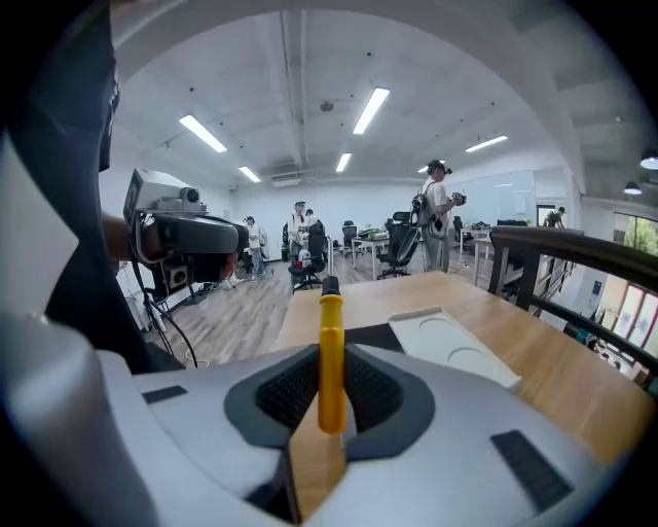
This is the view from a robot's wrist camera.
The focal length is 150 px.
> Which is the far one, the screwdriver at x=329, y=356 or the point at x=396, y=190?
The point at x=396, y=190
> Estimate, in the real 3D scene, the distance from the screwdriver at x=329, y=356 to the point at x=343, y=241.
512.7 centimeters
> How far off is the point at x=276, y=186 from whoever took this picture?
500.1 centimeters
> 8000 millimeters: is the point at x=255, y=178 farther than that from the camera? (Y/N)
N
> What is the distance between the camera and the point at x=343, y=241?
512.5 centimeters
